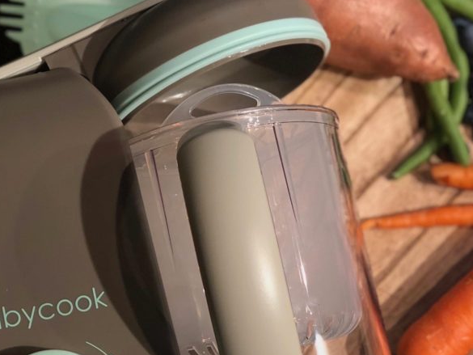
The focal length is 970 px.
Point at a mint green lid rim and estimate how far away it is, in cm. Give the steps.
Location: (218, 55)
Endpoints: (111, 103), (314, 20)
Apparent span = sqrt((314 - 111)^2 + (103 - 20)^2) = 219 px
Physical span ≈ 9.2 cm
Distance from the camera = focal length * physical span / apparent span = 970 * 9.2 / 219 = 40.7 cm
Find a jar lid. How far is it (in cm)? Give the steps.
Location: (212, 44)
Endpoints: (96, 68), (319, 23)
Apparent span = sqrt((319 - 96)^2 + (68 - 23)^2) = 227 px
Physical span ≈ 9.6 cm
Distance from the camera = focal length * physical span / apparent span = 970 * 9.6 / 227 = 41.0 cm
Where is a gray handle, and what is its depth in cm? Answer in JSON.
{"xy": [244, 277], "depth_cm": 32.9}
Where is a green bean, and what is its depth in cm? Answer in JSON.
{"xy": [458, 58], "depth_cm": 55.4}
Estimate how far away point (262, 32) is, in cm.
40.3
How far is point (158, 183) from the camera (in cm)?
39.7
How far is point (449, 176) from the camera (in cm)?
54.1
